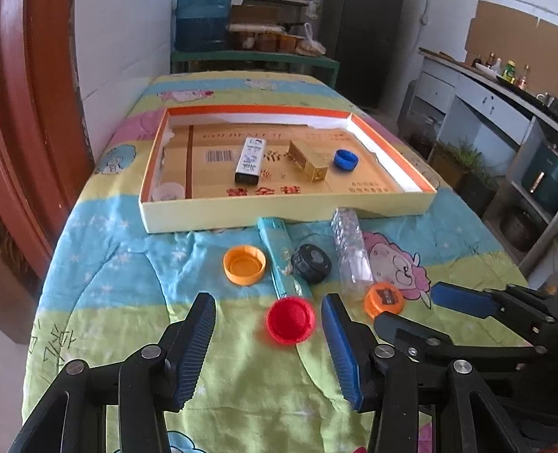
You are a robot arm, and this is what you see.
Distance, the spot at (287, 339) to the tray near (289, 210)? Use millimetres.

I get 111 mm.

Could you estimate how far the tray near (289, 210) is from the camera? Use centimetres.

Roughly 22.9 cm.

